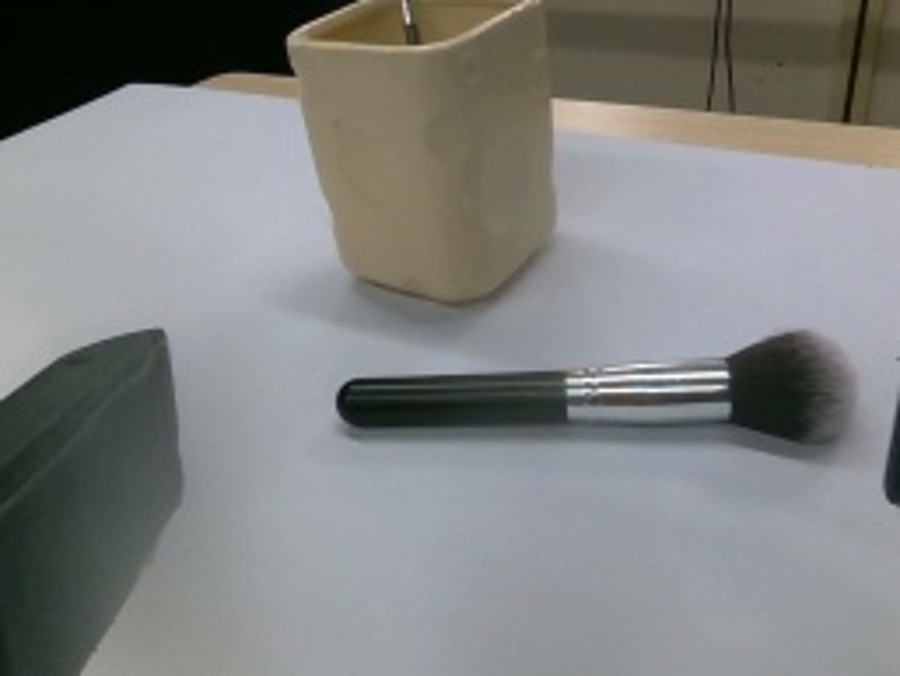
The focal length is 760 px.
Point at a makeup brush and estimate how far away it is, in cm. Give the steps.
Position in the image: (600, 397)
Edge pixels: (341, 388), (845, 388)
Apparent size = 845 - 341 = 504 px
Real size ≈ 15.8 cm
Depth = focal length · real size / apparent size = 760 · 15.8 / 504 = 23.8 cm
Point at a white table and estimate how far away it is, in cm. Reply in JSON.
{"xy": [705, 625], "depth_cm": 18.7}
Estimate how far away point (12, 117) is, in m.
1.016
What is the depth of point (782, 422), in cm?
22.7
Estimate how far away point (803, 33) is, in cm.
135.4
